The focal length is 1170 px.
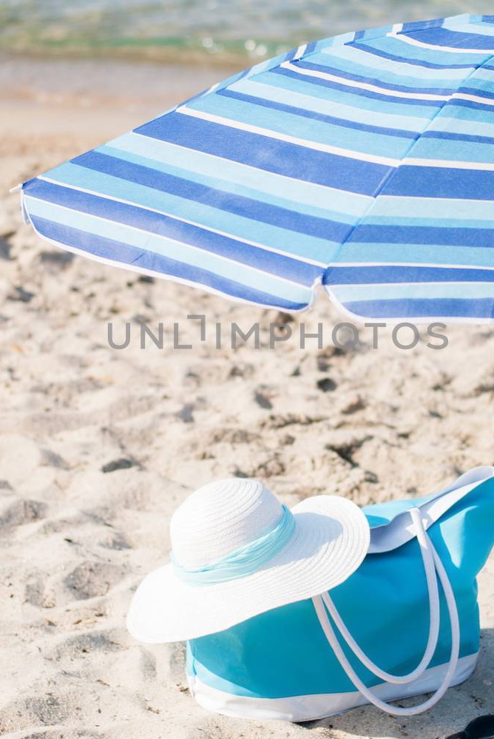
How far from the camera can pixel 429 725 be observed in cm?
285

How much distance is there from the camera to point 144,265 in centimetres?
230

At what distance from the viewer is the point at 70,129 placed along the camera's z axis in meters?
7.60

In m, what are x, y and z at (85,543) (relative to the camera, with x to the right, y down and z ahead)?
(-0.49, 0.52, 3.58)

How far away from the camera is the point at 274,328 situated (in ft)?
16.2

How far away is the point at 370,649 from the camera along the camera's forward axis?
2.80 meters

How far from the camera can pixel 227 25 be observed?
31.0 ft

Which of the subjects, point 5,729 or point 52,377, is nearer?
point 5,729

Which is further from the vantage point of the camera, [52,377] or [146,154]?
[52,377]

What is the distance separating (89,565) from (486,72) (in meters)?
1.83

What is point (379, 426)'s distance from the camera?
13.9ft

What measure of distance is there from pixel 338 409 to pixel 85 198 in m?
2.00

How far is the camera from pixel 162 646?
10.4 ft

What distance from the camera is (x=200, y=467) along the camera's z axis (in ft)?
13.2

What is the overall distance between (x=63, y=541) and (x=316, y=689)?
1.07 m

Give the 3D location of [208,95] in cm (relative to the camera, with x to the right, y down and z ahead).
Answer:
(-9, -64, 274)

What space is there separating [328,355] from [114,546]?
4.84ft

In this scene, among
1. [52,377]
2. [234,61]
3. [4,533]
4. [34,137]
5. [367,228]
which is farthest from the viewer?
[234,61]

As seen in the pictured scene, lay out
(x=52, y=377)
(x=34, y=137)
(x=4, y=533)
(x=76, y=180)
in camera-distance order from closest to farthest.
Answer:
(x=76, y=180), (x=4, y=533), (x=52, y=377), (x=34, y=137)

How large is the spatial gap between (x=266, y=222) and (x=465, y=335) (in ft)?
9.00

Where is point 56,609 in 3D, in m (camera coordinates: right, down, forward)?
(-0.53, 0.67, 3.30)

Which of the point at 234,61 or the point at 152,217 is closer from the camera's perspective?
the point at 152,217

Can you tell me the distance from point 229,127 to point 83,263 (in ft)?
9.73
